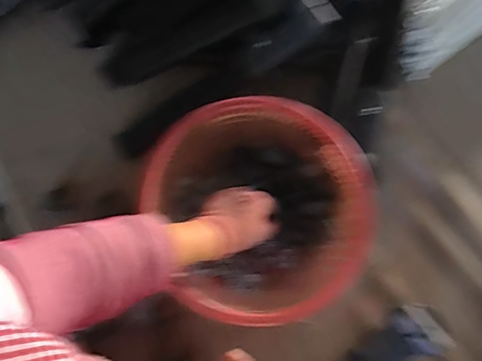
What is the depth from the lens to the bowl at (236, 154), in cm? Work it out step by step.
Edges: (139, 210), (375, 210)
Real span parallel to the image plane: about 33.5 cm
Span in the image = 375 - 139 = 236 px
Focal length: about 430 px
Depth = focal length * real span / span in the image = 430 * 33.5 / 236 = 61.0 cm
